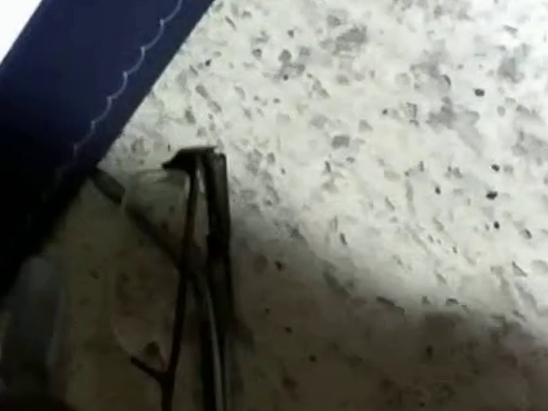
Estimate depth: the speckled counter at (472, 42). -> 10.1 inches
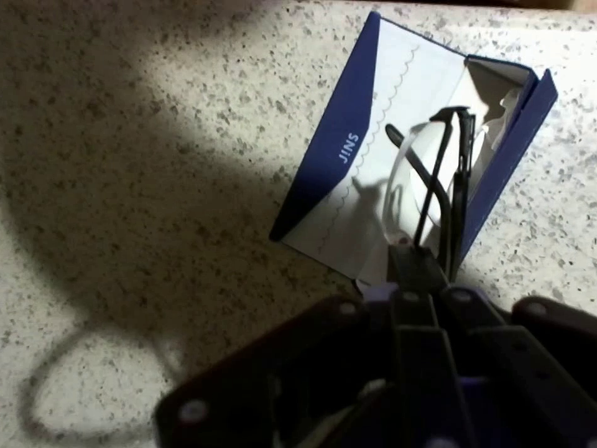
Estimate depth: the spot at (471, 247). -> 11.7 inches
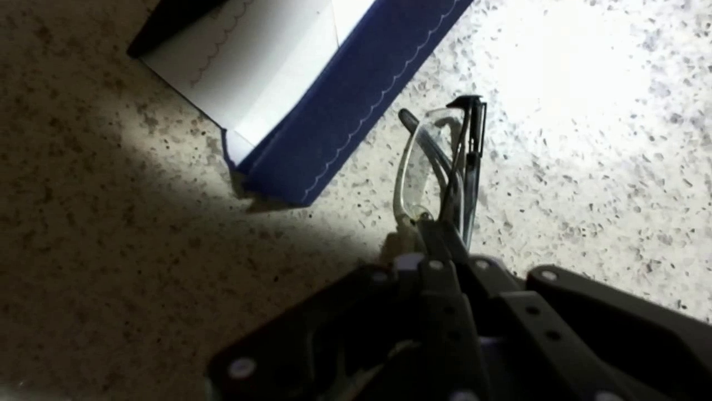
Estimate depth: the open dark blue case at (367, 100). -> 7.1 inches
